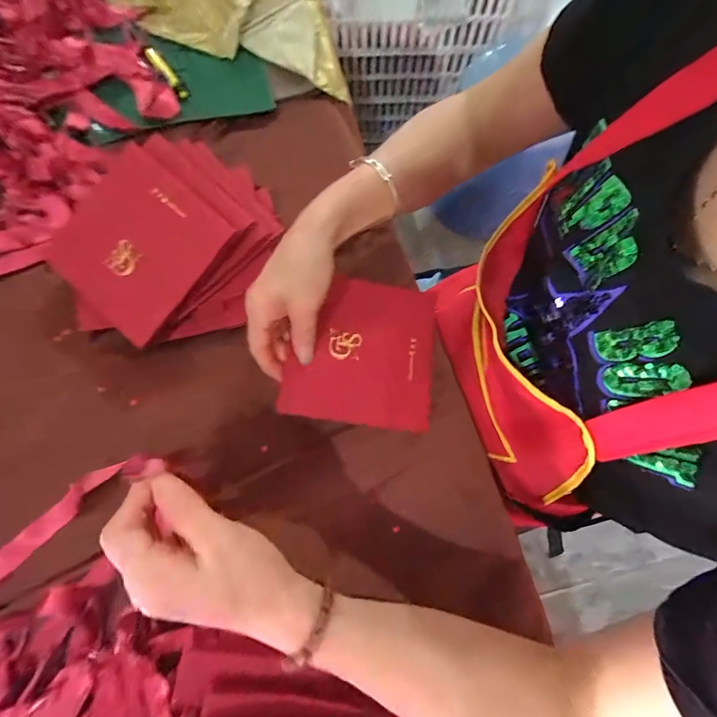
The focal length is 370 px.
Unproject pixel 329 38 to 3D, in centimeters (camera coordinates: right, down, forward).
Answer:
(-3.5, -39.4, 45.7)

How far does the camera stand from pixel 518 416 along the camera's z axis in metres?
0.310

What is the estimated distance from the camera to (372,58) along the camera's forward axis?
809 millimetres

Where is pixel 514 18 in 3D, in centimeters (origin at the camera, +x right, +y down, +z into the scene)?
(30.8, -67.2, 73.2)

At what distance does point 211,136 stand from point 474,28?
26.53 inches

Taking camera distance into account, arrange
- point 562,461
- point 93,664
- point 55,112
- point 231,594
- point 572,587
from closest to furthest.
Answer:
point 231,594 < point 562,461 < point 93,664 < point 55,112 < point 572,587

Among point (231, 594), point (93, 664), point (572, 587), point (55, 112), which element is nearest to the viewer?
point (231, 594)

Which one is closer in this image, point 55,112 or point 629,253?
point 629,253

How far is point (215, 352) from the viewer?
14.66 inches

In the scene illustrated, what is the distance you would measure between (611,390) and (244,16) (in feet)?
1.787

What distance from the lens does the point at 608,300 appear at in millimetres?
222

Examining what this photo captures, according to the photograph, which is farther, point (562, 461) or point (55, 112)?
point (55, 112)

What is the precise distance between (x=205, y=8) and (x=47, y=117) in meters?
0.217

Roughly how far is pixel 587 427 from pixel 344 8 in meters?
0.883

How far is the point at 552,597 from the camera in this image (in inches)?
31.04

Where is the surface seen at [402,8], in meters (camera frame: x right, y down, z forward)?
(0.086, -0.679, 0.719)

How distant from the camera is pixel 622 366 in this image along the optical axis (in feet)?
0.708

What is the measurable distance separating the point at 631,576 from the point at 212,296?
3.335 feet

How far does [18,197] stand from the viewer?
1.265ft

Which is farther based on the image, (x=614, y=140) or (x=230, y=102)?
(x=230, y=102)

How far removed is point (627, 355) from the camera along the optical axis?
0.214 meters

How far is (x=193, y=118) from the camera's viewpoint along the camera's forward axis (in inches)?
16.37

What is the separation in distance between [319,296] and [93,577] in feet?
0.953
